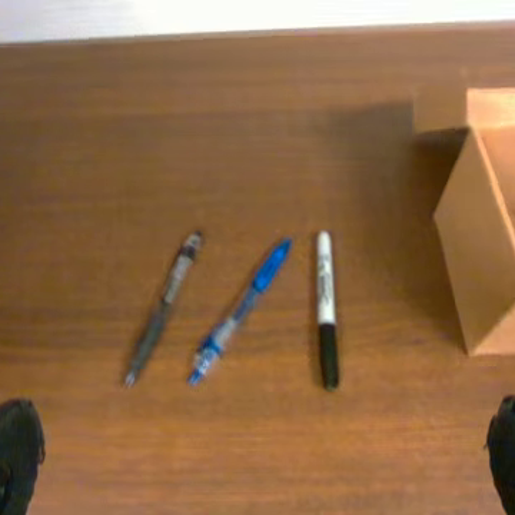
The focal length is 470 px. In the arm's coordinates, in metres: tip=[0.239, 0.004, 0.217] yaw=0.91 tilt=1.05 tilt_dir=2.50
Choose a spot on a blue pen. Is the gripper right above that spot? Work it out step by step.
Blue pen: at (209, 352)
Spot straight below the gripper: below the picture
Offset right in the picture ≈ -0.051 m
Offset up in the picture ≈ 0.106 m
Picture right, in the arm's axes = (cos(yaw), sin(yaw)) = (cos(0.91), sin(0.91)) = (0.614, 0.790)
Picture up, in the arm's axes = (-sin(yaw), cos(yaw)) = (-0.790, 0.614)
Move = offset right × picture right + offset up × picture up = -0.051 × (0.614, 0.790) + 0.106 × (-0.790, 0.614) = (-0.115, 0.025) m
Target = tip + move = (0.239, 0.004) + (-0.115, 0.025) = (0.124, 0.029) m
Distance to move = √((-0.115)² + 0.025²) = 0.118 m
Lined up (within 0.02 m)? 0.118 ≥ 0.02, so no
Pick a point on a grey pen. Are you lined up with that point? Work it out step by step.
Grey pen: at (190, 248)
Spot straight below the gripper: below the picture
Offset right in the picture ≈ -0.074 m
Offset up in the picture ≈ 0.198 m
Picture right, in the arm's axes = (cos(yaw), sin(yaw)) = (cos(0.91), sin(0.91)) = (0.614, 0.790)
Picture up, in the arm's axes = (-sin(yaw), cos(yaw)) = (-0.790, 0.614)
Move = offset right × picture right + offset up × picture up = -0.074 × (0.614, 0.790) + 0.198 × (-0.790, 0.614) = (-0.202, 0.063) m
Target = tip + move = (0.239, 0.004) + (-0.202, 0.063) = (0.037, 0.067) m
Distance to move = √((-0.202)² + 0.063²) = 0.212 m
Lined up (within 0.02 m)? 0.212 ≥ 0.02, so no
